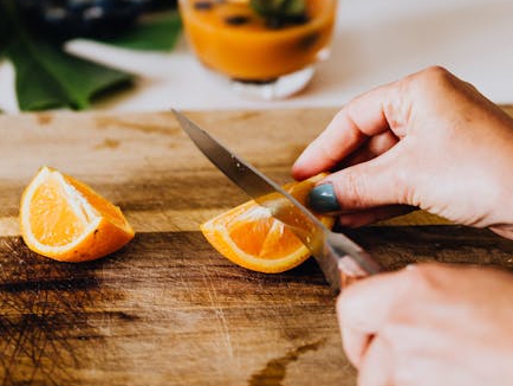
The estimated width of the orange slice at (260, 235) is 1.4 inches.
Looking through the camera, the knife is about 27.5 inches away.
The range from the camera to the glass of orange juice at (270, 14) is 32.7 inches.
